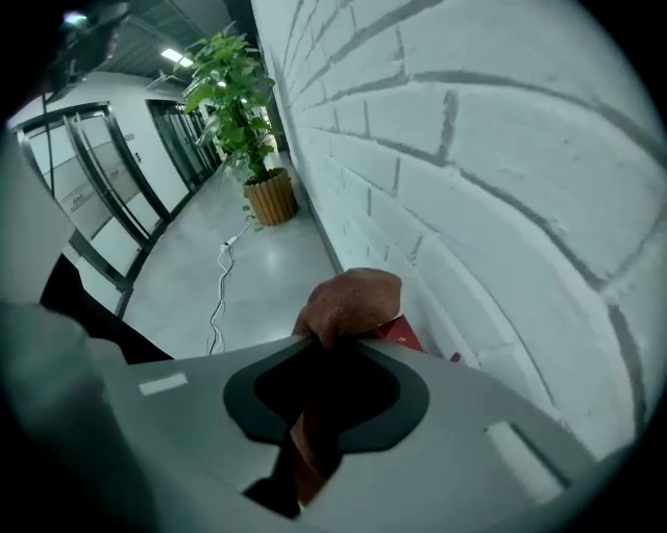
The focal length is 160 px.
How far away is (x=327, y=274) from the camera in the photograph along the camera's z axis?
2.758 feet

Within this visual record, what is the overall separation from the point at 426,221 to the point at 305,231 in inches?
40.75

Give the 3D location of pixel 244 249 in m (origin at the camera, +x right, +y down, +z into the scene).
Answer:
(-0.691, -0.105, 1.103)

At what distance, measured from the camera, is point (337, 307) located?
9.6 cm

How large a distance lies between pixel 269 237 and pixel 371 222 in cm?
104.5

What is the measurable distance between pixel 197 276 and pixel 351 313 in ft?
4.679

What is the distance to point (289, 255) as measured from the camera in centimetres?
98.1

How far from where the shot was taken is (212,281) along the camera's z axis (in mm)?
949

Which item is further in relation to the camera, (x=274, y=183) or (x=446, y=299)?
(x=274, y=183)

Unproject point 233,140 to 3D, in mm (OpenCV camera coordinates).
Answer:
(-578, -708, 672)

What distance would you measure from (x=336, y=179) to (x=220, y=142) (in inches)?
39.61

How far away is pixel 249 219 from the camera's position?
54.00 inches

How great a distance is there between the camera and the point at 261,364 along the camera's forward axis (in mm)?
63

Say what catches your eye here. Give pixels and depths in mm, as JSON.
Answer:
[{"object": "box", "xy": [403, 334], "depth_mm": 106}, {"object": "cloth", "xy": [349, 301], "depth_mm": 97}]

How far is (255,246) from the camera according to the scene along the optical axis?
1.099 metres

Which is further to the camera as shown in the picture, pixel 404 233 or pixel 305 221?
pixel 305 221

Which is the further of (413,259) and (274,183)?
(274,183)

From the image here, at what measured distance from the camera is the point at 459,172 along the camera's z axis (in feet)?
0.264
